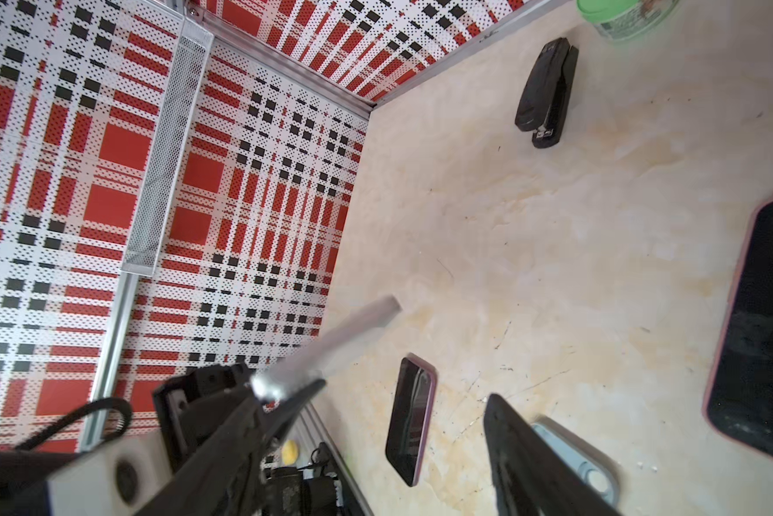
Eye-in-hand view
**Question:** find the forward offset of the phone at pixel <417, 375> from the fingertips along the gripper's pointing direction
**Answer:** ~238 millimeters

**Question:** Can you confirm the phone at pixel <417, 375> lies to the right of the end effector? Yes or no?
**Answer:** Yes

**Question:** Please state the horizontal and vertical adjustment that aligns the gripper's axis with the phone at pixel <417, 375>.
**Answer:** Right 73 millimeters, down 256 millimeters

